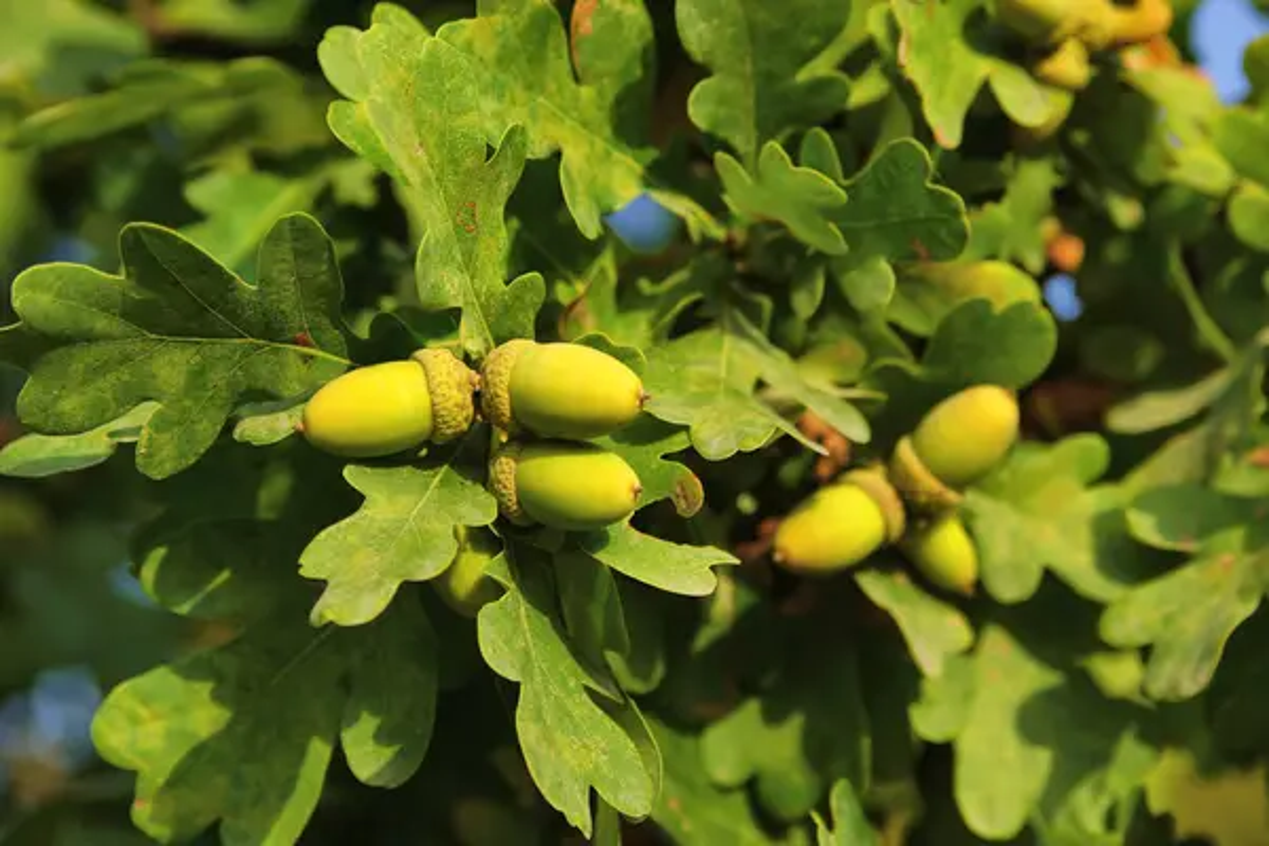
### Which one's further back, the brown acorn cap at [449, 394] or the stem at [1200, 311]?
stem

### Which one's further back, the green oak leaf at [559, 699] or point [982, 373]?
point [982, 373]

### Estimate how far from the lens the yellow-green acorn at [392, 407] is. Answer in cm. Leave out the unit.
37.0

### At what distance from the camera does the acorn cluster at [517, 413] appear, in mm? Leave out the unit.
374

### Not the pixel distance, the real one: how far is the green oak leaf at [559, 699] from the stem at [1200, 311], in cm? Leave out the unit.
17.8

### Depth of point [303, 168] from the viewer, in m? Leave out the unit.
0.510

